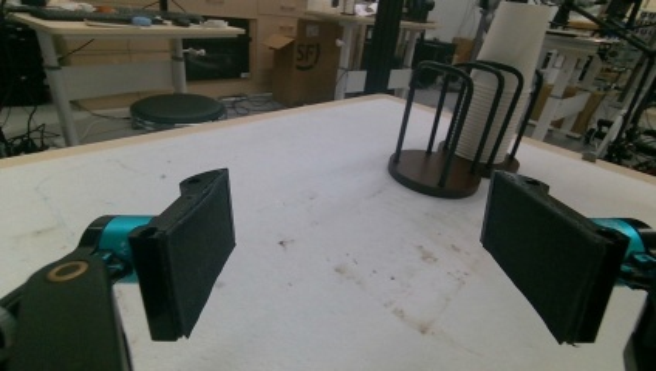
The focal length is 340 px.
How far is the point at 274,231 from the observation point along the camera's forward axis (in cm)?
28.0

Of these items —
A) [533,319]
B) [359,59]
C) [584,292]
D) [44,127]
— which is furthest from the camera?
[359,59]

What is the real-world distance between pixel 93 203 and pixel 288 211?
0.166 metres

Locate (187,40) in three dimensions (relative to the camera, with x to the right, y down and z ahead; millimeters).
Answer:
(-1023, -1057, 2435)

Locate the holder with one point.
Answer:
(437, 166)

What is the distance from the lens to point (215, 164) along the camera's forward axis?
1.217 feet

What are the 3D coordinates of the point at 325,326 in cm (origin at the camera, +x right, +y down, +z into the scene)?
(-0.2, 8.6, 20.3)

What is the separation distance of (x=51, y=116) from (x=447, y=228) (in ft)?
7.986

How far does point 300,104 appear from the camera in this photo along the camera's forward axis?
2846 millimetres

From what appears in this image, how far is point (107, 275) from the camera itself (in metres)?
0.059

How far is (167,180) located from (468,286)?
28.6 cm

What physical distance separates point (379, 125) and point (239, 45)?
2.562 metres

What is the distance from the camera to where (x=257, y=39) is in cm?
280.7

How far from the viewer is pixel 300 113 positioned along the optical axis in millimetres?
568

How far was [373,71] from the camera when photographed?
1.606m

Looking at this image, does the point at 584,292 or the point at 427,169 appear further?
the point at 427,169

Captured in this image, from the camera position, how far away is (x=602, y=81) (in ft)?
9.241

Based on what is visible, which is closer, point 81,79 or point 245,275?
point 245,275
